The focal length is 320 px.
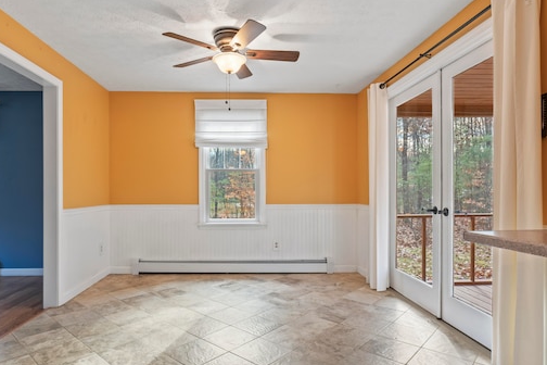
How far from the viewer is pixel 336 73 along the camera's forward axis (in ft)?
12.3

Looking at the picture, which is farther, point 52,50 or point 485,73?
point 52,50

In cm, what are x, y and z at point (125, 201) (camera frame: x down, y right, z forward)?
(26, -201, 414)

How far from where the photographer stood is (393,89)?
3521 mm

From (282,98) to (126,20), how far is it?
91.6 inches

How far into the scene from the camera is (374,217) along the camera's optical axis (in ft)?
12.1

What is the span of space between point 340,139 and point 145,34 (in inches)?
108

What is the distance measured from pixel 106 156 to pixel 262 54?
2.66 meters

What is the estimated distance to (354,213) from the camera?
4421 millimetres

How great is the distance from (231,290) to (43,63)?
287 cm

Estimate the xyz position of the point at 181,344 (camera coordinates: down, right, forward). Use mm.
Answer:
(1166, -660, 2171)

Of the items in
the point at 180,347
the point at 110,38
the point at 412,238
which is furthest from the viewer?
the point at 412,238

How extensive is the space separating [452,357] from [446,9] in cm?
244

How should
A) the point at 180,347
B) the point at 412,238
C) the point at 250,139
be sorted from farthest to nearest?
the point at 250,139 → the point at 412,238 → the point at 180,347

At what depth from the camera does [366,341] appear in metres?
2.32

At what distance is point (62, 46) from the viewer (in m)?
2.87

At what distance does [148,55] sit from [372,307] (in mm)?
3252

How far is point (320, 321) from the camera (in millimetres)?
2681

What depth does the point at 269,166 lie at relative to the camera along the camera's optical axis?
4363 millimetres

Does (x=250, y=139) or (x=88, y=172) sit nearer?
(x=88, y=172)

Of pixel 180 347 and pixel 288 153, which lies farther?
pixel 288 153

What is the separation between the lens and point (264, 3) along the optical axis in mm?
2348

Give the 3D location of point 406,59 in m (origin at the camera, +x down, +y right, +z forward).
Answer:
(-1.19, 1.28, 3.32)
